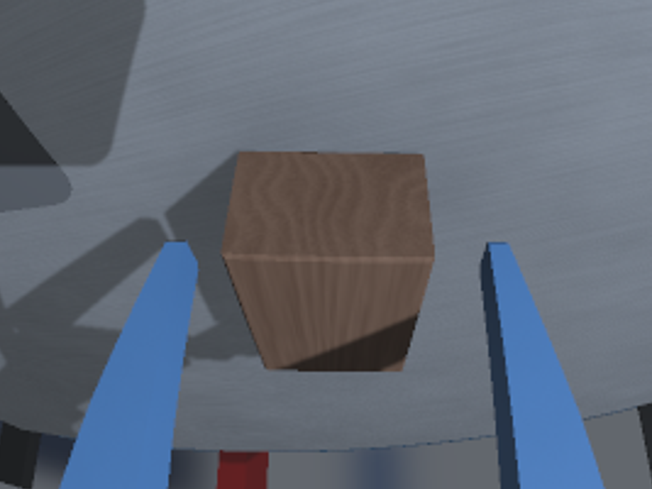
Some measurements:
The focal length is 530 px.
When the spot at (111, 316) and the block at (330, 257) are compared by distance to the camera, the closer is the block at (330, 257).
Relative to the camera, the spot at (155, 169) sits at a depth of 14.3 cm.
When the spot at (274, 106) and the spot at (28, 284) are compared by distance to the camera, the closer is the spot at (274, 106).
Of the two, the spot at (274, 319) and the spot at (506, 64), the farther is the spot at (274, 319).
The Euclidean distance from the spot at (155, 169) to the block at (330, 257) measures 6.1 cm.
